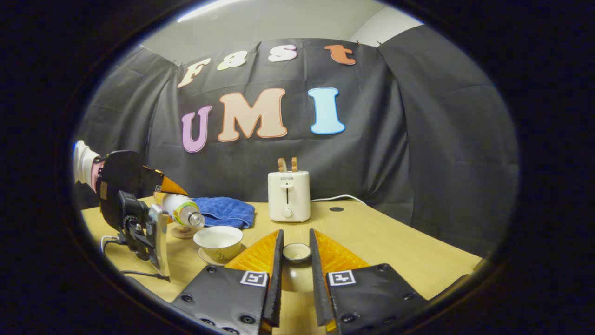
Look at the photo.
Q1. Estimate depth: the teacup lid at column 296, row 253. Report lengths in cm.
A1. 11.5 cm.

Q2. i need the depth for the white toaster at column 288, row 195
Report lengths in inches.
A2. 18.4 in.

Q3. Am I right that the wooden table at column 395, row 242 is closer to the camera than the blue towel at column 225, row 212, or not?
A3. Yes.

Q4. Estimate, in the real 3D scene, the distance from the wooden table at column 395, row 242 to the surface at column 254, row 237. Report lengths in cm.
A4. 36.1 cm.

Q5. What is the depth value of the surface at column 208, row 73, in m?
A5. 0.733 m.

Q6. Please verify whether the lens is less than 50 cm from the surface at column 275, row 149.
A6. No.

